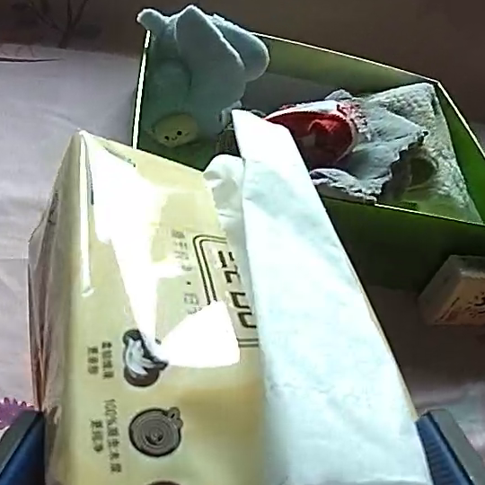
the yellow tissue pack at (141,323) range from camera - 4 inches
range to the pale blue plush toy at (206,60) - 14 inches
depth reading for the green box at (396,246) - 13 inches
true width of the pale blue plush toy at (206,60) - 3 inches
